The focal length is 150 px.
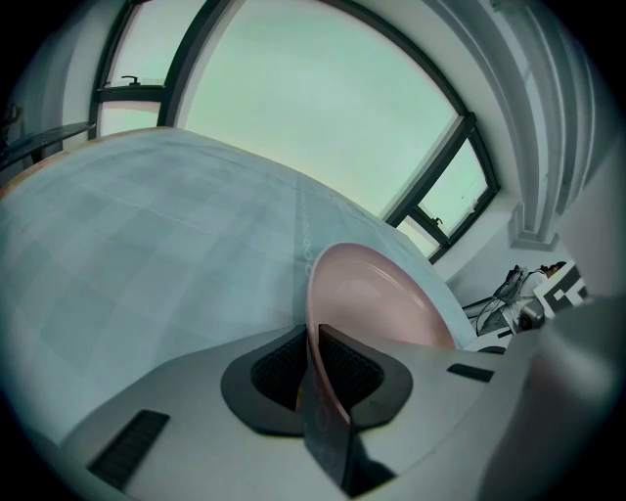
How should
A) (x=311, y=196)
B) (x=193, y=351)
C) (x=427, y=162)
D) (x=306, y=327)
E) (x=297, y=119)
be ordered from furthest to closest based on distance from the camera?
(x=427, y=162)
(x=297, y=119)
(x=311, y=196)
(x=306, y=327)
(x=193, y=351)

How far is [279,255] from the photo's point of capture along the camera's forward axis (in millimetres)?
164

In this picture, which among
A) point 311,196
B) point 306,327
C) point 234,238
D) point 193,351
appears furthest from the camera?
point 311,196

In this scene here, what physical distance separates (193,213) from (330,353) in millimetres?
191

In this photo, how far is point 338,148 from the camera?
28.85 inches

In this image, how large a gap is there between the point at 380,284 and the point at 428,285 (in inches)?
11.97

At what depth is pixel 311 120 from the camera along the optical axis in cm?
63.3

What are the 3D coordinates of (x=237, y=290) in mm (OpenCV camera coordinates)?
(-61, 31, 110)

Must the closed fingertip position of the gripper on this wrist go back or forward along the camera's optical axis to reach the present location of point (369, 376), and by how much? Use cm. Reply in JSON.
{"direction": "back", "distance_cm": 5.2}

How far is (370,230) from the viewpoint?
0.438 metres

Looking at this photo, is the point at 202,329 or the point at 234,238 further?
the point at 234,238

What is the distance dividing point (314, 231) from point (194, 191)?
0.635 feet

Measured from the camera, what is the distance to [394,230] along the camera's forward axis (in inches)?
25.69

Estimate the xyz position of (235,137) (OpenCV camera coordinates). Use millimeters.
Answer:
(-433, -642, 649)

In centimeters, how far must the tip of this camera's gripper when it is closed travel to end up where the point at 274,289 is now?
5.1

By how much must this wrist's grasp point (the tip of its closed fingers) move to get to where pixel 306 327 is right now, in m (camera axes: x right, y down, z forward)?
(-0.013, 0.002, -0.007)

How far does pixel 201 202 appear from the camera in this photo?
0.519 ft

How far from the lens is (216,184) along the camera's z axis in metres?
0.203

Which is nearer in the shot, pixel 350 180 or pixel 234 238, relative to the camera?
pixel 234 238

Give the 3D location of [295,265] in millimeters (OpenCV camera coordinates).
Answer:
(-19, 15, 167)

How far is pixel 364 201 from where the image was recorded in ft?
3.134

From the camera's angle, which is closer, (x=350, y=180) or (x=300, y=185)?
(x=300, y=185)

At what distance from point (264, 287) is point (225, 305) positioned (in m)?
0.038

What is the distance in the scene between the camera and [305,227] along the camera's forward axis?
0.244 meters

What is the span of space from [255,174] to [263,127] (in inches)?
23.60

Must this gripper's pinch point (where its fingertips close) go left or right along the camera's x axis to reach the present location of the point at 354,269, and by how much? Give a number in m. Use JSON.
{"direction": "right", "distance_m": 0.047}

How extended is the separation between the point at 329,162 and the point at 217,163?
689 millimetres
